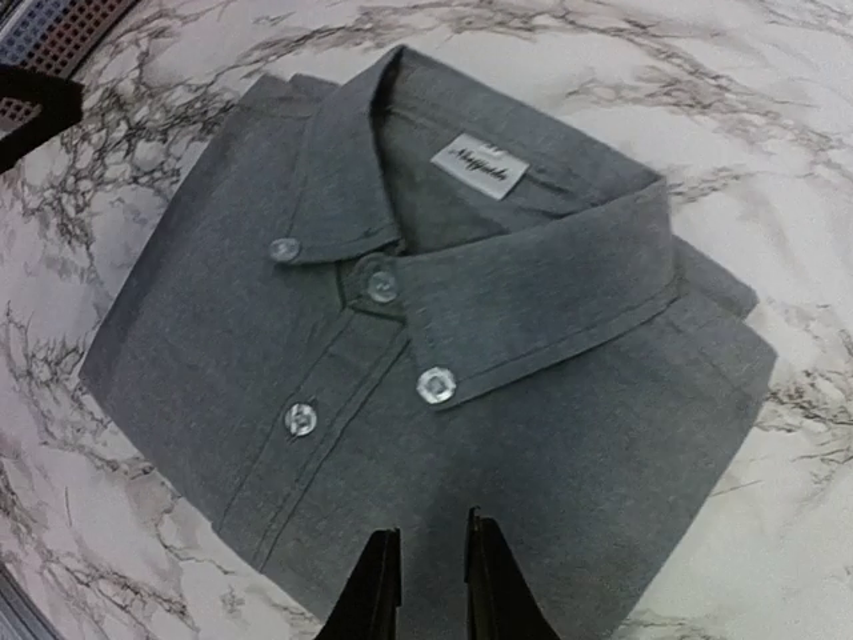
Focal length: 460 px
how far to the shirt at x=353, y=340 from gripper tips in each direction
Report lengths in m. Answer in JSON. Count right and down and forward as positive.
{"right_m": -0.024, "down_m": -0.005, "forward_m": 0.087}
What lateral offset separates the white neck label from the gripper's fingertips? Report lengths in m. Answer in JSON. Use signs: + is right.
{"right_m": 0.022}
In the approach direction, what's the distance between the fingertips and the white neck label? Report lengths in m. Answer in JSON.
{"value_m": 0.123}
